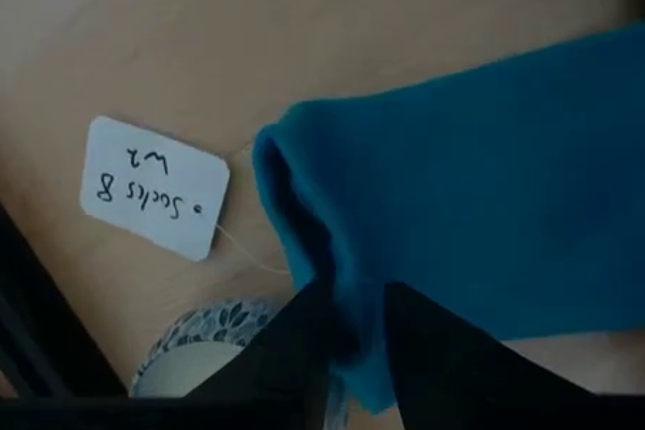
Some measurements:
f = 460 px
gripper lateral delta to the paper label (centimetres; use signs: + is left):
+5.9
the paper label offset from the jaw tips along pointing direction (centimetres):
3.7
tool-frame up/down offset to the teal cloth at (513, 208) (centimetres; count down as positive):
-2.0
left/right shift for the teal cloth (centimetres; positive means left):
-3.9
